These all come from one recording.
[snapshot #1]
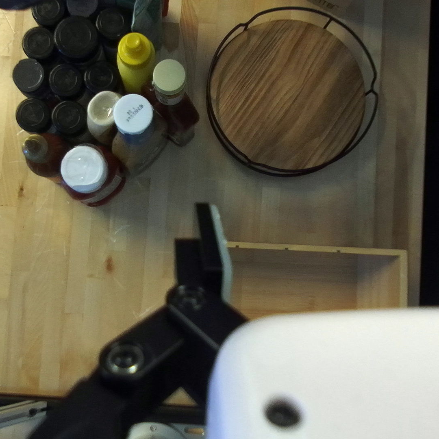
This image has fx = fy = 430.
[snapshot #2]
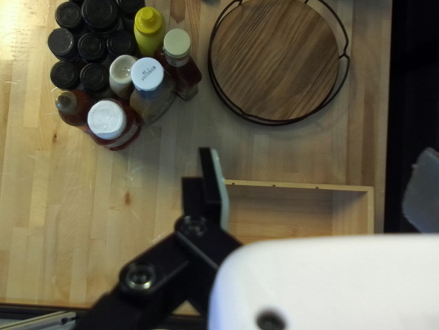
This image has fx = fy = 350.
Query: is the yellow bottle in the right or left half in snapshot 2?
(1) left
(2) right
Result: 1
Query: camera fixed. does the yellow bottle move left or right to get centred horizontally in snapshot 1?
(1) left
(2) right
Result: 2
